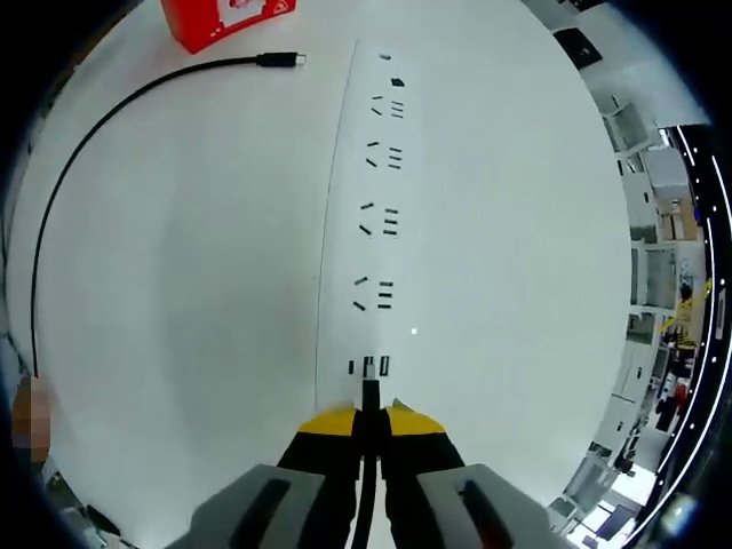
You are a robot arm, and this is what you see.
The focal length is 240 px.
* **the USB connector @ (370,395) / point (551,334) distance (metres):** 0.191
* **the USB connector @ (370,395) distance from lens (metres):** 0.108
* **point (398,182) camera depth (metres):** 0.132
* **Euclidean point (351,247)–point (309,387) (metres):** 0.081
* **distance camera to point (383,81) (metres):** 0.125
* **camera range to point (402,304) (metres):** 0.137
* **closest between point (551,334) and point (351,247):** point (351,247)
* **viewer distance to point (439,443) (metres):** 0.065
